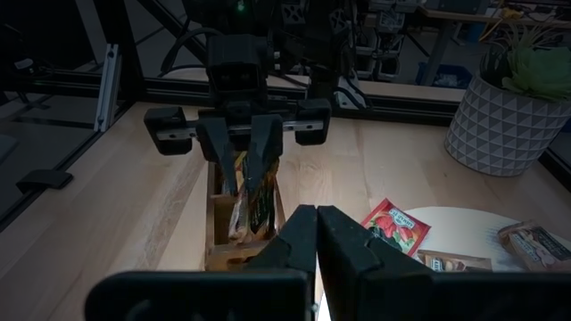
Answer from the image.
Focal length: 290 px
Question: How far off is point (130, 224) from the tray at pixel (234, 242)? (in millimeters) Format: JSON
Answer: {"result_mm": 168}

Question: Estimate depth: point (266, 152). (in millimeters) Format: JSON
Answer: {"result_mm": 268}

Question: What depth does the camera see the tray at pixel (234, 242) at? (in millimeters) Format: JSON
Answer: {"result_mm": 241}

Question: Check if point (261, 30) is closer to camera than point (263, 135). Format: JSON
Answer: {"result": false}

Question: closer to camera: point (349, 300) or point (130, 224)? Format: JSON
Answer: {"result": "point (349, 300)"}

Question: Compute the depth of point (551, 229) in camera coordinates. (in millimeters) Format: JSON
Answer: {"result_mm": 355}

